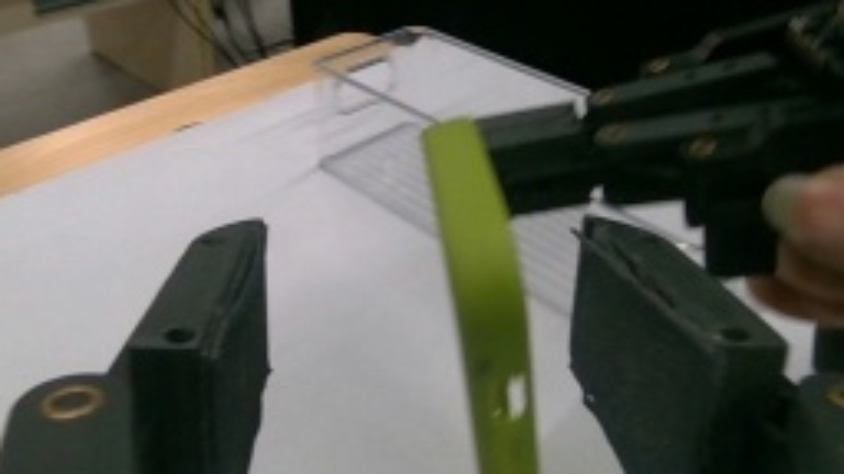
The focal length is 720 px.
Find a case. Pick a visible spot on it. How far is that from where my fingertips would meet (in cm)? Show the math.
Where the fingertips would meet: at (411, 280), depth ≈ 11.4 cm
Case: at (482, 334), depth ≈ 14.1 cm
Ahead = object depth - fingertip depth = 14.1 - 11.4 = 2.7 cm
Right of the fingertips ≈ 1.6 cm
Down from the fingertips ≈ 1.2 cm
Straight-line distance = sqrt(ahead^2 + right^2 + down^2) = sqrt(2.7^2 + 1.6^2 + 1.2^2) = 3.4 cm
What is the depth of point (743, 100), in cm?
19.6
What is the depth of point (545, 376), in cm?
33.5
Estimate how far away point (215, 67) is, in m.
1.87
